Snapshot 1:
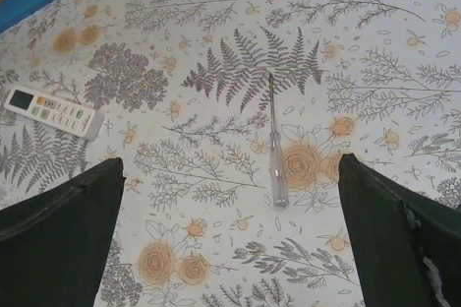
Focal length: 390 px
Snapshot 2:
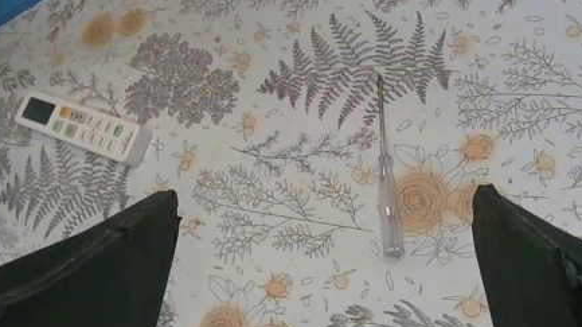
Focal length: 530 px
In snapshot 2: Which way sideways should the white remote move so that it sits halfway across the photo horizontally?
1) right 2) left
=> 1
